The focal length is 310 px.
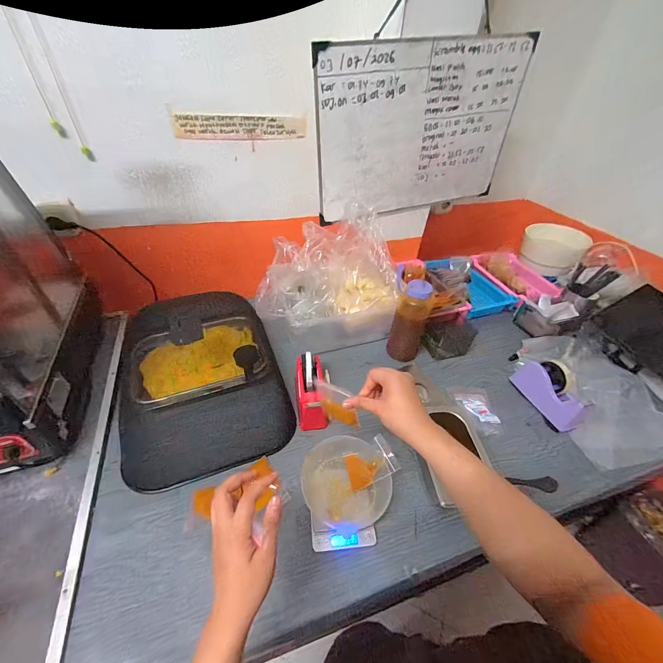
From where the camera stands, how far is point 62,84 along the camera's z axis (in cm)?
68.6

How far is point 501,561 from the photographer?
1.044 feet

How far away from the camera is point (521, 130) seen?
4.951 feet

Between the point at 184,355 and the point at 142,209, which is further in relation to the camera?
the point at 142,209

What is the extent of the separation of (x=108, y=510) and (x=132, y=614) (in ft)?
0.539

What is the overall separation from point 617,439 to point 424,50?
0.985 metres

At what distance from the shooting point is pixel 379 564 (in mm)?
493

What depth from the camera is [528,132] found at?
1478 millimetres

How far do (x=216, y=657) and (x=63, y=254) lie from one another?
0.835 metres

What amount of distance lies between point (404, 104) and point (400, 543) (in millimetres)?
955

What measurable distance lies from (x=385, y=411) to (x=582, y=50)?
1.607m

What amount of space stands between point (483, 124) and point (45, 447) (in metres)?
1.267

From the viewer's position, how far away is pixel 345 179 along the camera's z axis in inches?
32.45

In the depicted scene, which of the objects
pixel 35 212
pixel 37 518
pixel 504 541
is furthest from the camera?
pixel 35 212

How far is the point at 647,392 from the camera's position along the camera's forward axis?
0.769 m

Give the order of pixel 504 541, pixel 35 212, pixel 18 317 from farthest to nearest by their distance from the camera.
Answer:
1. pixel 35 212
2. pixel 18 317
3. pixel 504 541

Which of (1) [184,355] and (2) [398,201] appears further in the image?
(2) [398,201]

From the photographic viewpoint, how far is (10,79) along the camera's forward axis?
0.649m

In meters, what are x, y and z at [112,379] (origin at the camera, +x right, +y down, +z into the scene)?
(-0.520, 0.114, 0.727)

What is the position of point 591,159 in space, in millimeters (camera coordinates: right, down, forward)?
(1100, -729, 1296)

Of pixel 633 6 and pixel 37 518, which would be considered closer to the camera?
pixel 37 518

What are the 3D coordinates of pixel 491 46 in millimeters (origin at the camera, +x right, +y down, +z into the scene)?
(388, -692, 743)

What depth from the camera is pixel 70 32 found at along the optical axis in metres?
0.639
